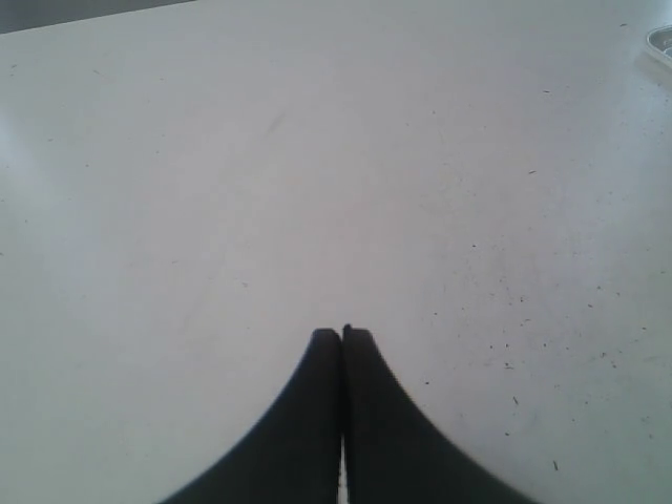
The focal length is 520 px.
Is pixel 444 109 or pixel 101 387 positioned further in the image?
pixel 444 109

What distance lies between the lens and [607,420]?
22.2 centimetres

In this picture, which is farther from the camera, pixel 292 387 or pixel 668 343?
pixel 668 343

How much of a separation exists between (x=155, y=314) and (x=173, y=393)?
0.054m

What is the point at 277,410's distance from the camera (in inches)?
3.25

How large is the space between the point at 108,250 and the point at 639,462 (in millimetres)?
304

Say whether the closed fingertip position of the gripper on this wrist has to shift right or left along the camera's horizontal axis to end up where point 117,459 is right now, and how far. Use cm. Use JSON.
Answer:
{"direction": "left", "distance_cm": 9.8}

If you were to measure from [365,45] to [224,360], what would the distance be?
368 mm

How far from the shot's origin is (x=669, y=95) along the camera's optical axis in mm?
400

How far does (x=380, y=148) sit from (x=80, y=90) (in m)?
0.306

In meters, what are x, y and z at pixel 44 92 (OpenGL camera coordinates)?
(-0.278, 0.130, -0.501)

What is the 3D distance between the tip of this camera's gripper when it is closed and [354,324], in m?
0.156

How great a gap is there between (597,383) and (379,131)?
0.238 meters

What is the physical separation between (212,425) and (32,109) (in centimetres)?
38.2

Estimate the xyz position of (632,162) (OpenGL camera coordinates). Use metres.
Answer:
(0.197, 0.044, -0.344)

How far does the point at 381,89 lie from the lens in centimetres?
45.2

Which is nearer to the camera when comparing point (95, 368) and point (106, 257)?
point (95, 368)

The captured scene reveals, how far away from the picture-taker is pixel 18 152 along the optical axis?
42.8 cm

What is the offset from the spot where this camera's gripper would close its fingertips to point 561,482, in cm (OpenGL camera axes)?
(8.8, -6.9, -8.7)

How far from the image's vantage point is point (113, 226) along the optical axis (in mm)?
350

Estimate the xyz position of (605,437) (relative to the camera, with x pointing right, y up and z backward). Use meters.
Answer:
(0.112, -0.087, -0.217)

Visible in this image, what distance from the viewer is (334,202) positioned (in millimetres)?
348

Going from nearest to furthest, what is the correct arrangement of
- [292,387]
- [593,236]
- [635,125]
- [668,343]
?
[292,387], [668,343], [593,236], [635,125]

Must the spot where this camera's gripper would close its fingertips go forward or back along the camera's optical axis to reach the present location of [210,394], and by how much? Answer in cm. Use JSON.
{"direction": "forward", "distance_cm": 13.2}

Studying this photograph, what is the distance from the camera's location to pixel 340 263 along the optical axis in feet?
1.009

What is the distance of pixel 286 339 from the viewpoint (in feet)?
0.890

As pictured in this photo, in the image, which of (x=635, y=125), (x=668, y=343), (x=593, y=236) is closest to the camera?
(x=668, y=343)
